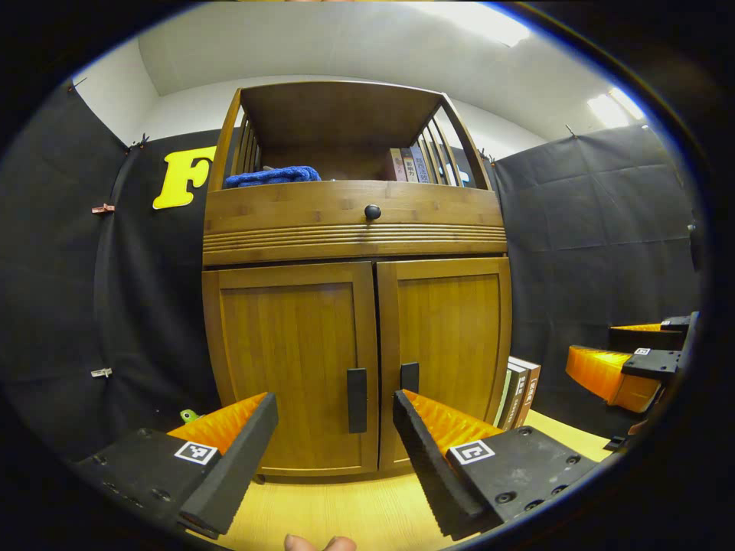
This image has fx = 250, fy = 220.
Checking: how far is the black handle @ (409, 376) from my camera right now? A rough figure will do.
Depth: 359 mm.
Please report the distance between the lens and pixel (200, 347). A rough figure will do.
Roughly 674 mm.
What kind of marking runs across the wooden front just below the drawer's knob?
Horizontal parallel grooves run across the wood there.
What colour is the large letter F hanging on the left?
The letter F is yellow.
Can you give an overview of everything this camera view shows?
A wooden cabinet with two closed doors, a drawer and an open top shelf stands in front of dark fabric screens. A folded cloth and some books sit on the shelf, and more books stand on the surface to the right of the cabinet. Gripper jaws reach in from the bottom of the view, and fingertips show at the bottom edge.
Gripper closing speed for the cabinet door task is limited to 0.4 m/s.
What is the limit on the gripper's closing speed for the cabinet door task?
The gripper's closing speed is limited to 0.4 m/s.
